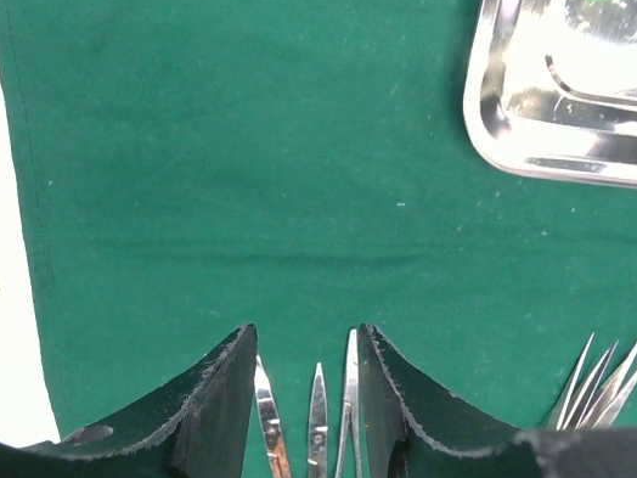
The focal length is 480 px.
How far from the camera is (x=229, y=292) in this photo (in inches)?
9.11

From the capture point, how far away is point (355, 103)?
8.13 inches

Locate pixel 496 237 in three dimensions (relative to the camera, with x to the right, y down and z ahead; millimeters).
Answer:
(89, -1, 232)

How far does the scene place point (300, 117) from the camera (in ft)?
0.68

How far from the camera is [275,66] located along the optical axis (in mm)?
199

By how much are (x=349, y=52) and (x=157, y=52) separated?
0.08m

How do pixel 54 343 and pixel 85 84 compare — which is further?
pixel 54 343

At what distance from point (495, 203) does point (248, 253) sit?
0.12m

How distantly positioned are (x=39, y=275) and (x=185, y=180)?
0.271 ft

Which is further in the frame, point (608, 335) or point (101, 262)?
point (608, 335)

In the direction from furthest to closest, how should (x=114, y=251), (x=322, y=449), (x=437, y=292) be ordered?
1. (x=322, y=449)
2. (x=437, y=292)
3. (x=114, y=251)

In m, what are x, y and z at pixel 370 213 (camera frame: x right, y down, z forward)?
(0.024, -0.012, 0.224)

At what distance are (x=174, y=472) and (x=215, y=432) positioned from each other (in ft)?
0.08

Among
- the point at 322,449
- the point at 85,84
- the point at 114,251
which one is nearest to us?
the point at 85,84

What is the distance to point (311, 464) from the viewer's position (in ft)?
0.89

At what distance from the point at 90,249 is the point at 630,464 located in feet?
0.74

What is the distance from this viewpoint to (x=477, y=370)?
0.26 meters

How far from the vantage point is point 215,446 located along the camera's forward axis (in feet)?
0.28

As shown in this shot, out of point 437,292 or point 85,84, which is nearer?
point 85,84

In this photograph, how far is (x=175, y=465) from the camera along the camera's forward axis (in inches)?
2.50

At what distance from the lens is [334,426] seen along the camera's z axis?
0.863 feet

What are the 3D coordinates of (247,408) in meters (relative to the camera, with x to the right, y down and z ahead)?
(-0.018, 0.043, 0.120)

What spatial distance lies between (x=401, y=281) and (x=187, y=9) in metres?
0.15
